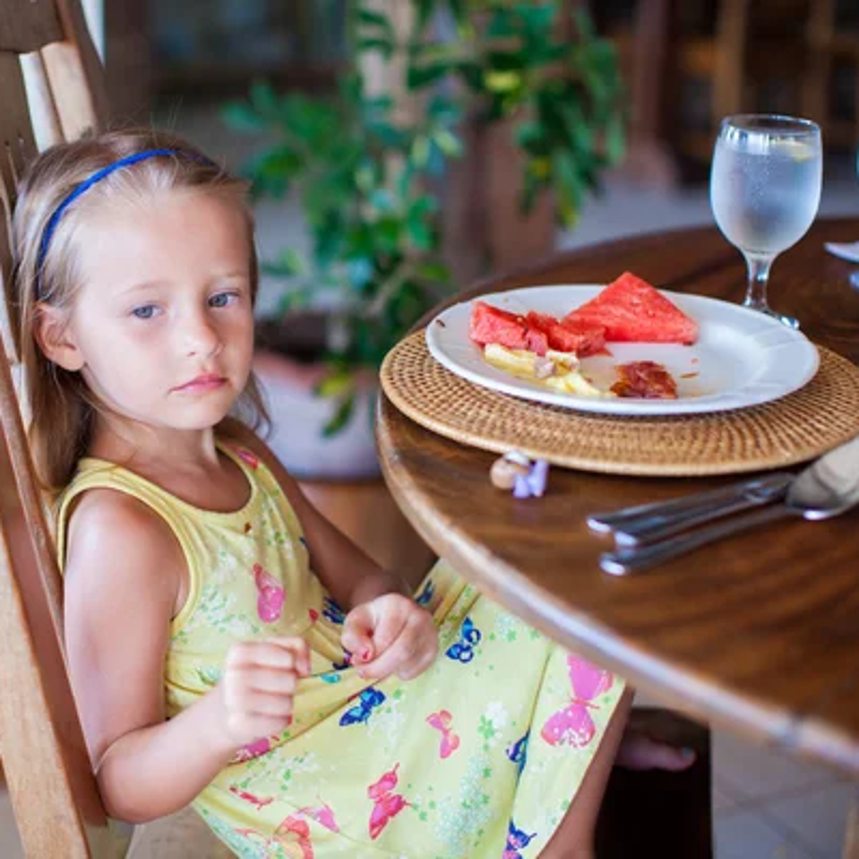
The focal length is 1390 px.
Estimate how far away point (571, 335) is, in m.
1.110
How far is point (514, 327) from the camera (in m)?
1.101
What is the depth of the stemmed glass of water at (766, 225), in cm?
120.7
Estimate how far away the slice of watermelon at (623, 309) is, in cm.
115.3
